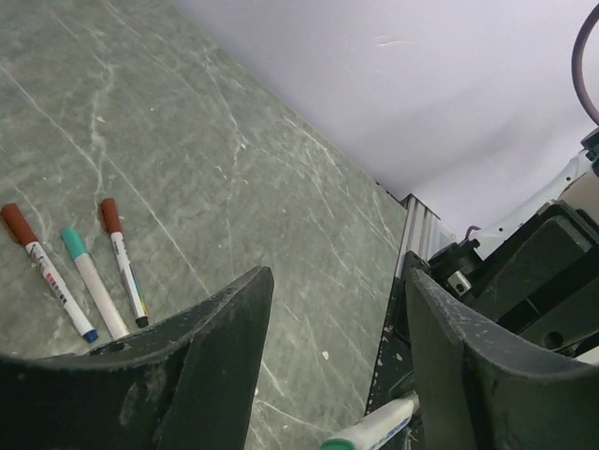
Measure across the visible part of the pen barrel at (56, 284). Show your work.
Physical span ~ 9.3 cm
Edge pixels: (30, 243), (87, 333)
Apparent span = sqrt((87 - 30)**2 + (333 - 243)**2) = 107 px
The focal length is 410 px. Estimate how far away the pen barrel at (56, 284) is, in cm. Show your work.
Depth = focal length * physical span / apparent span = 410 * 9.3 / 107 = 35.6 cm
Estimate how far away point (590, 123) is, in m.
0.736
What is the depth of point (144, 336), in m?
0.085
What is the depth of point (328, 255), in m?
0.601
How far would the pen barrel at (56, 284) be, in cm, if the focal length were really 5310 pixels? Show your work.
Depth = focal length * physical span / apparent span = 5310 * 9.3 / 107 = 461.5 cm
